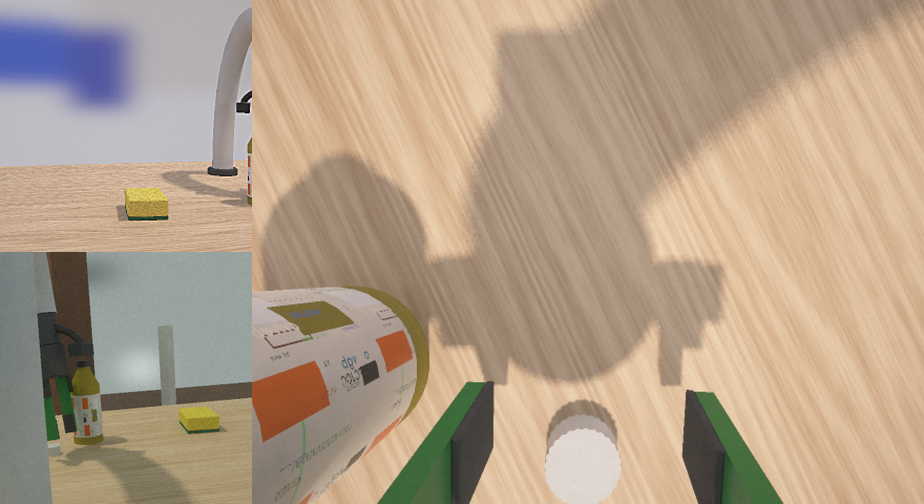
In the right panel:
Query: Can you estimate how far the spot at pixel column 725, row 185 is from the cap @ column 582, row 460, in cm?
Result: 12.3 centimetres
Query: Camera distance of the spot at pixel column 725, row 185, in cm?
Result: 18.4 centimetres
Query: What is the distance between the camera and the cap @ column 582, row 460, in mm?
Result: 160 millimetres
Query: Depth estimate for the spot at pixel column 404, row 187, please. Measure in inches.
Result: 7.0 inches
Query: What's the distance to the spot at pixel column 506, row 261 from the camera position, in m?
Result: 0.178 metres
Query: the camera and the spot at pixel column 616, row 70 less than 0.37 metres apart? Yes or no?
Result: yes
